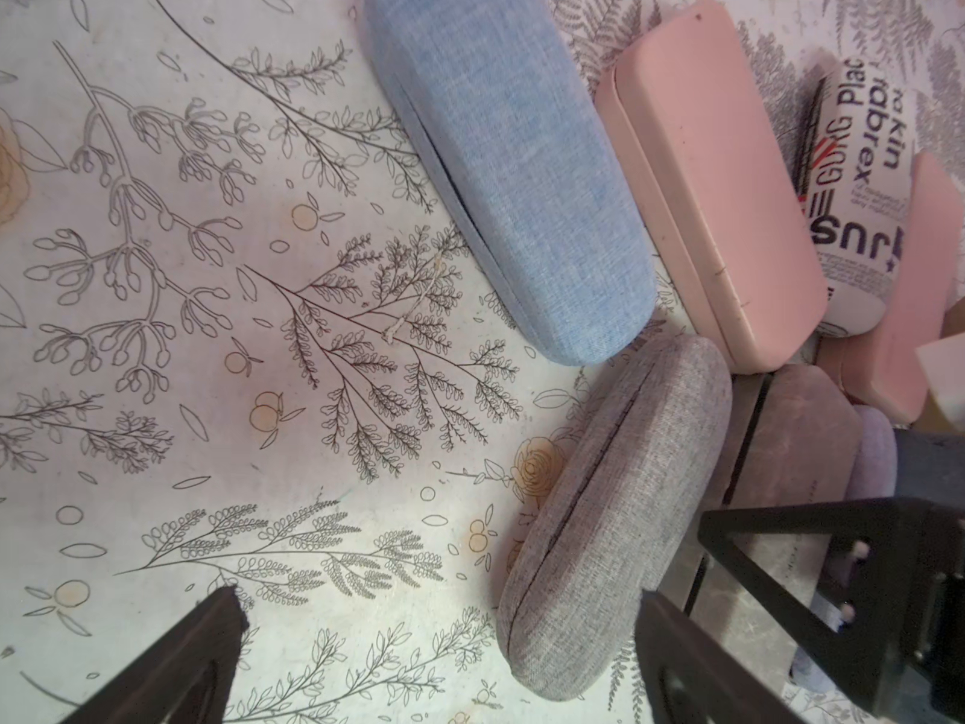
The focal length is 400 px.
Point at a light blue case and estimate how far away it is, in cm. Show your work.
Position in the image: (484, 88)
Endpoints: (444, 200), (600, 122)
Apparent span = √((600 − 444)² + (200 − 122)²) = 174 px
Actual span ≈ 6.4 cm
Depth = focal length × actual span / apparent span = 400 × 6.4 / 174 = 14.7 cm
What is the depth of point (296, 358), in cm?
14.9
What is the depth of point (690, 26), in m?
0.181
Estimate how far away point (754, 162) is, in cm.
19.6
